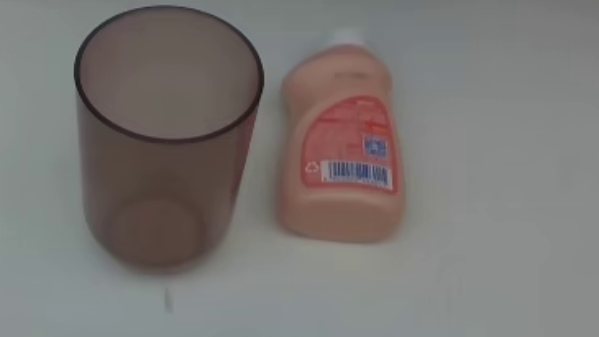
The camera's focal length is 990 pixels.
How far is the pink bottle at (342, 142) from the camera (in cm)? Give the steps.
Physical size: about 4.8 cm
Edge pixels: (287, 140), (397, 145)
Apparent size = sqrt((397 - 287)^2 + (145 - 140)^2) = 110 px
Depth = focal length * physical size / apparent size = 990 * 4.8 / 110 = 43.2 cm
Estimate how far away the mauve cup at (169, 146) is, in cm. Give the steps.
Physical size: about 10.9 cm
Edge pixels: (169, 7), (169, 270)
Apparent size = 270 - 7 = 263 px
Depth = focal length * physical size / apparent size = 990 * 10.9 / 263 = 41.0 cm
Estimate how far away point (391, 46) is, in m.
0.512
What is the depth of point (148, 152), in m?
0.345
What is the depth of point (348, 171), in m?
0.421
